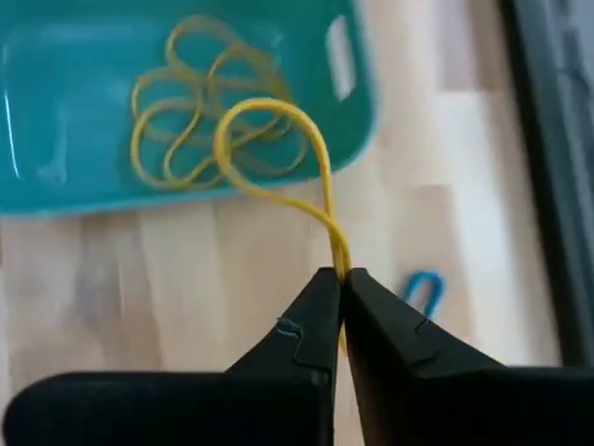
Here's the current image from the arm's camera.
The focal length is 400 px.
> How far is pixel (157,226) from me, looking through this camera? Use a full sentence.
Pixel (157,226) has a depth from the camera of 18.5 centimetres.
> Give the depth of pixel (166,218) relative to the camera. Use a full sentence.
The camera sees pixel (166,218) at a depth of 18.7 centimetres.
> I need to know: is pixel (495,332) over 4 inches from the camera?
yes
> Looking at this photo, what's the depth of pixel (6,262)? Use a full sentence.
The z-distance from the camera to pixel (6,262) is 17.0 centimetres.
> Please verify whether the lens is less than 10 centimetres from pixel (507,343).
no
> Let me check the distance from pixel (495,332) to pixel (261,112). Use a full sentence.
Measured point to point, pixel (495,332) and pixel (261,112) are 17.3 centimetres apart.
